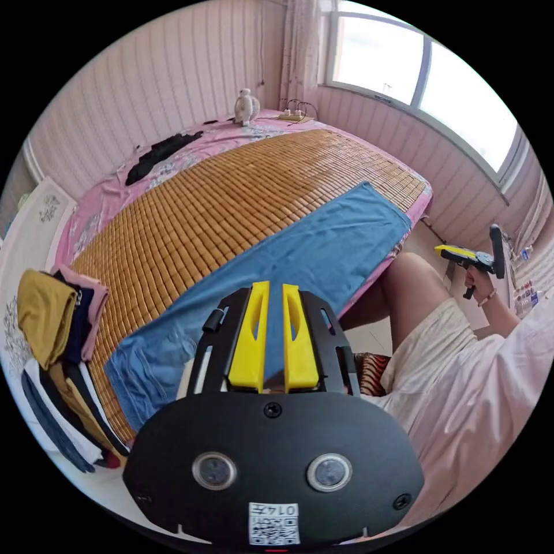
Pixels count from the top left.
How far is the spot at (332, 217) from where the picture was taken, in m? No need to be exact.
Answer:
0.52 m, roughly.
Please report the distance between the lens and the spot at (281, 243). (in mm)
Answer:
Roughly 461 mm.
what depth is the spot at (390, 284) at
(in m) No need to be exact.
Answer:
Depth: 0.46 m.
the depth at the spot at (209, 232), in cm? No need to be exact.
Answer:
That's 50 cm.
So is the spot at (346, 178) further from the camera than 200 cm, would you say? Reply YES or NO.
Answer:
NO.
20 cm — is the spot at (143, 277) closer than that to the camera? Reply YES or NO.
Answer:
NO.
